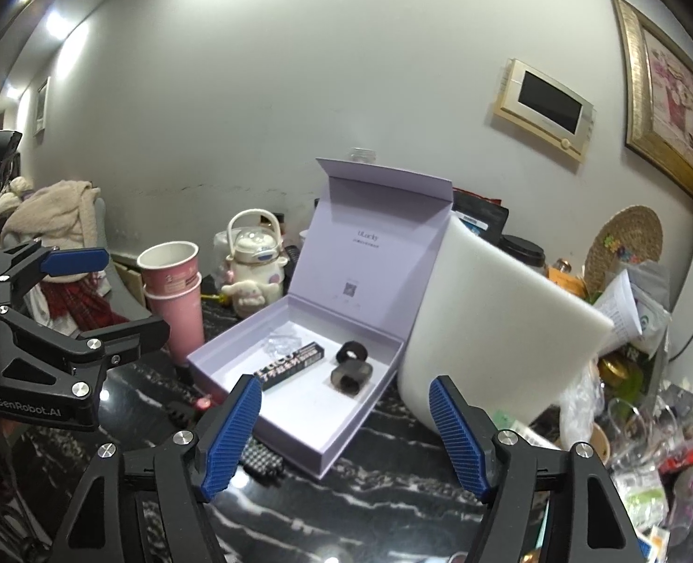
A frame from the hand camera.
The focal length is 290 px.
In this image, is the point at (478,72) over 88 centimeters away from the camera? (Y/N) Answer: N
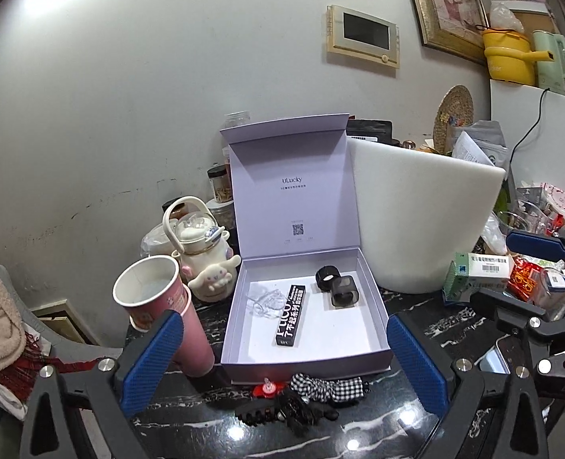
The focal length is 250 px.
In this image, is the point at (473,135) over 32 centimeters away from the camera? (Y/N) Answer: Y
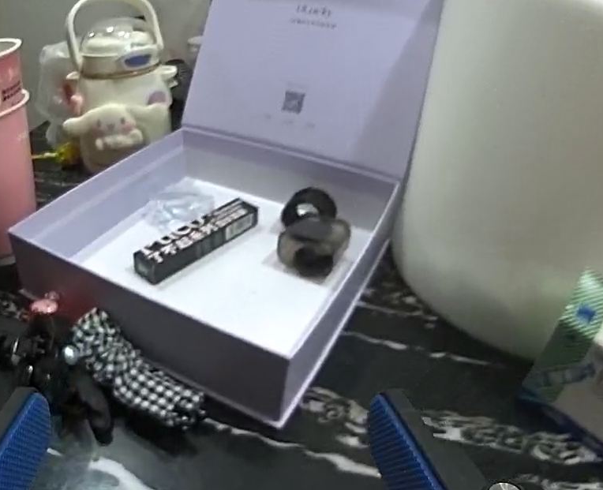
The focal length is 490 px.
In this image, is the point at (596,256) over 20 centimeters away from the camera? (Y/N) Answer: Y
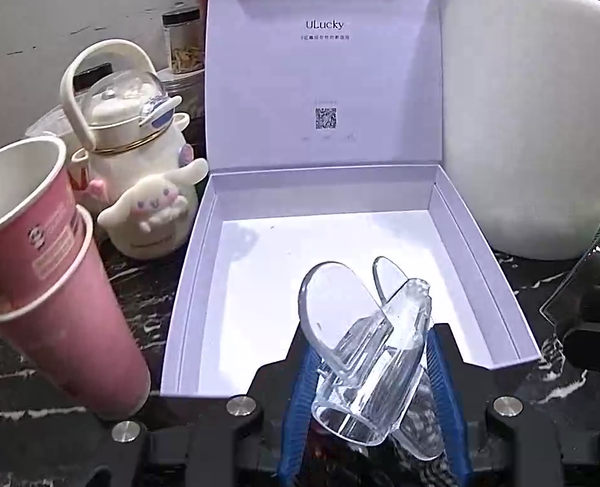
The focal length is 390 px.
In this image, is the point at (242,449) over 6 centimeters away from the camera? (Y/N) Answer: Y
